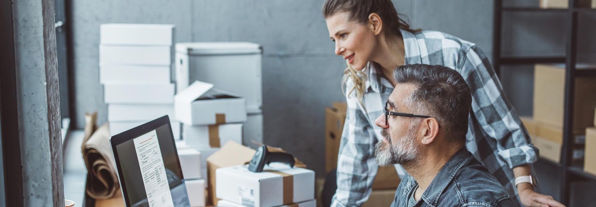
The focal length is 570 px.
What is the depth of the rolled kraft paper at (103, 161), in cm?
230.5
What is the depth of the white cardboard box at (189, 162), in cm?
220.7
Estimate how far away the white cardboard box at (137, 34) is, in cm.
274.6
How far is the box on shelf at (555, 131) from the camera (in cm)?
348.4
